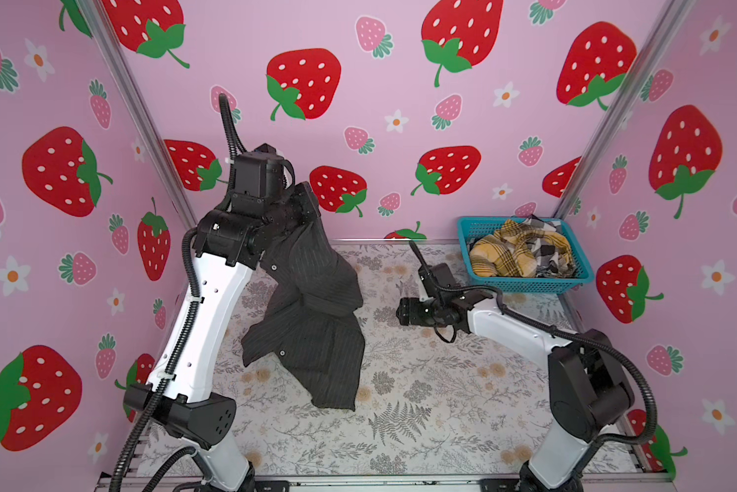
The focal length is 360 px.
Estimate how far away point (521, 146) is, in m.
1.009
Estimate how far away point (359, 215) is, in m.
1.191
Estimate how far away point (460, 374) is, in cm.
93.6
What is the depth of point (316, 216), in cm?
60.9
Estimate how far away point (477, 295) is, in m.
0.686
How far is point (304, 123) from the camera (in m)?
0.947
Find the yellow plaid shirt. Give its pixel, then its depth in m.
(529, 247), 1.085 m
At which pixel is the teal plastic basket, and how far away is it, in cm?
(470, 227), 117.3 cm
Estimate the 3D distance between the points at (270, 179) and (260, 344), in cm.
51.0
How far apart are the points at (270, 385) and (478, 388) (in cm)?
52.8
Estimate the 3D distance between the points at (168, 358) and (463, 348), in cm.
76.7
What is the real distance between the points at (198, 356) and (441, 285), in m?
0.476
